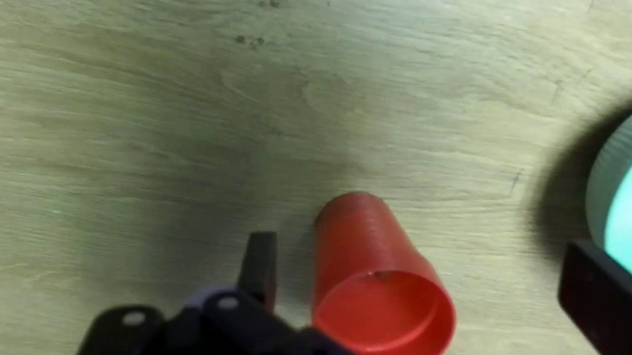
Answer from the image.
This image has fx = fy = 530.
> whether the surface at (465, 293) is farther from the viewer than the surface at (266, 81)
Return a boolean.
True
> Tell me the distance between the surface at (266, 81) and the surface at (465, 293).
21.7 cm.
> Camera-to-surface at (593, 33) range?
33.4 cm.
